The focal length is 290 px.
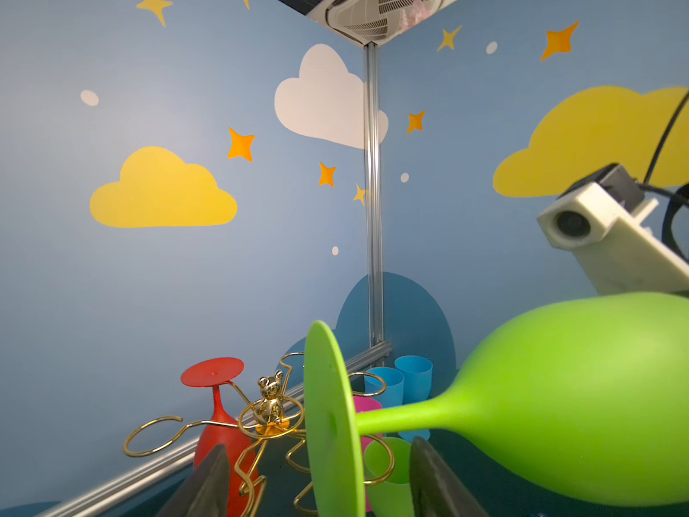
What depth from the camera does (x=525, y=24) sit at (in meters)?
0.672

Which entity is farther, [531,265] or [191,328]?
[531,265]

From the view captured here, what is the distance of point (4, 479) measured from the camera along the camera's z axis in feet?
1.152

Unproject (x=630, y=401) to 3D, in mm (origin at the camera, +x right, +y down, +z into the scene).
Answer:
(101, 48, 109)

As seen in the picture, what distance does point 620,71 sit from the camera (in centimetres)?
58.9

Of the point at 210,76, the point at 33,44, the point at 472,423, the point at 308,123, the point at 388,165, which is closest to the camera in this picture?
the point at 472,423

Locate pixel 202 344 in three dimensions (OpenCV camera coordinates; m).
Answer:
(-0.297, 0.168, 0.565)

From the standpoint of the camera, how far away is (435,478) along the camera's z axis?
0.069 metres

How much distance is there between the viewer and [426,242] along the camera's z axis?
0.852 meters

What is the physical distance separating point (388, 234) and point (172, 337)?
2.152 feet

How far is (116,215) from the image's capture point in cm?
45.7

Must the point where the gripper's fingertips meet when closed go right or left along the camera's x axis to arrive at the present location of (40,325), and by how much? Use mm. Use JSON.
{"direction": "left", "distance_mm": 446}

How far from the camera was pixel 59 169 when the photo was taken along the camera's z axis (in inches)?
15.96

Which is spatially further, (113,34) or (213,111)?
(213,111)

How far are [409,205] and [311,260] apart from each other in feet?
1.065

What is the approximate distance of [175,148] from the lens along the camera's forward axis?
524mm

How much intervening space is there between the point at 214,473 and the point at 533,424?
0.116 metres

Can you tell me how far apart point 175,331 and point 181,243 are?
0.159 metres

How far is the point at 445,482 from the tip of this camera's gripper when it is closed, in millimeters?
41

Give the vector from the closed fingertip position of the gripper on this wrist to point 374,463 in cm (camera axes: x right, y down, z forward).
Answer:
(5.2, 21.7, 31.4)

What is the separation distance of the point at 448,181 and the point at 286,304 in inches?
20.18

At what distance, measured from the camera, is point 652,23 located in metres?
0.564

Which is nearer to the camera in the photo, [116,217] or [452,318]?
[116,217]

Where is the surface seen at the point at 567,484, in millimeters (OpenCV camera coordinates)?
(86, 82, 114)

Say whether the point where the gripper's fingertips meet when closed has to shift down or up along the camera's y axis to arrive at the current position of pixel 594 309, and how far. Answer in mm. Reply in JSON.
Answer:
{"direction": "up", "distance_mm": 39}

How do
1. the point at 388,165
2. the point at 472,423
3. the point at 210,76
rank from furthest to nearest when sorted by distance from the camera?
the point at 388,165
the point at 210,76
the point at 472,423

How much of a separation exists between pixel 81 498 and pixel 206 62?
2.425 ft
